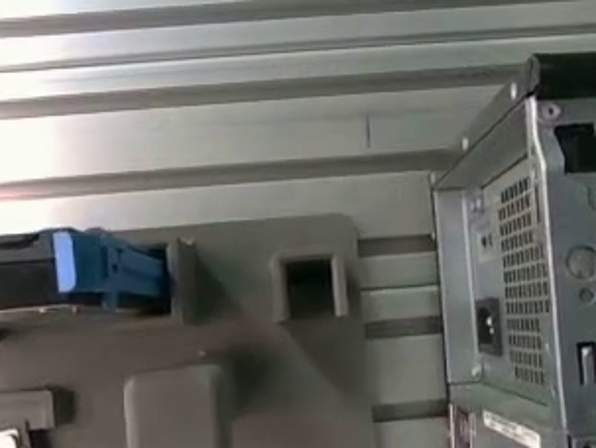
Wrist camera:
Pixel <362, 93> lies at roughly 39 cm from the camera.
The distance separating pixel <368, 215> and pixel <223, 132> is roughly 8 cm.
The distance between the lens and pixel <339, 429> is 36 cm.
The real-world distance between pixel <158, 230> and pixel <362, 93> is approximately 12 cm.
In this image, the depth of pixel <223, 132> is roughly 38 cm.
